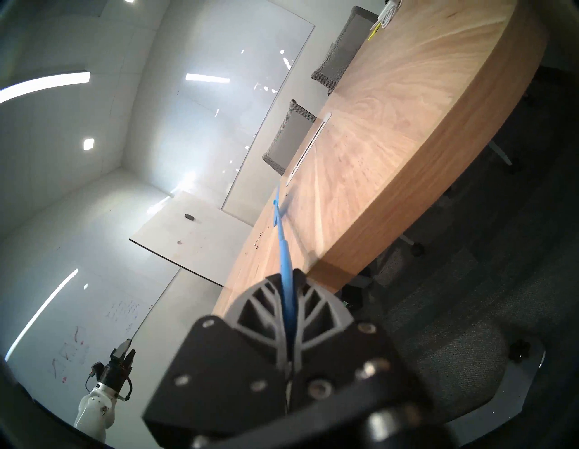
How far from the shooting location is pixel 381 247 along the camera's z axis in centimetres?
15.6

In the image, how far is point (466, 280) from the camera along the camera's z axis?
71.9 cm

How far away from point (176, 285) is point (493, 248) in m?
2.745

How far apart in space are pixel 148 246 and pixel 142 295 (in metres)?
0.525

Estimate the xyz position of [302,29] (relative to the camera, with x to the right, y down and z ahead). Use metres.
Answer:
(0.187, -2.208, 2.287)

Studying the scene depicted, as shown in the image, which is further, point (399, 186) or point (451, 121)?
point (399, 186)

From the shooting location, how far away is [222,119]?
9.543 feet

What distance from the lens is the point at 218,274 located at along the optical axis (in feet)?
8.224

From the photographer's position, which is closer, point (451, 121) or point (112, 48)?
point (451, 121)

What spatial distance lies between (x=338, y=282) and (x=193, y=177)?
3.616 metres

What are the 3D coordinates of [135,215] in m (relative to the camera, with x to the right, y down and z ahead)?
(-2.085, -0.053, 2.849)

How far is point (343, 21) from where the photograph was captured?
2.174 meters

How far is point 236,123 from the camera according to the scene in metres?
2.916

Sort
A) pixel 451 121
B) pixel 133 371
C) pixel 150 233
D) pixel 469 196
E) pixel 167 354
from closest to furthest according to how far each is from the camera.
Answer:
pixel 451 121
pixel 469 196
pixel 133 371
pixel 167 354
pixel 150 233

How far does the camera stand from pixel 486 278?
0.648 m

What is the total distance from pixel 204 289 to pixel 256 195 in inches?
61.82

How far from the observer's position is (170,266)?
2561mm

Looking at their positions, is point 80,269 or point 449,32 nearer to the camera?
point 449,32

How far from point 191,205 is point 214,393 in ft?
11.012

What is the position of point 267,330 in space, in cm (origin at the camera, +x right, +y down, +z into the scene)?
(-0.8, 4.4, 8.3)

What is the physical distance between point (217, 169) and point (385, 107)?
333.3 cm

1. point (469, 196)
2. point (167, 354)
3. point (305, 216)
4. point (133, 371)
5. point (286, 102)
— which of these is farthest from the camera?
point (286, 102)

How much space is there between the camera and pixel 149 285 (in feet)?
7.351
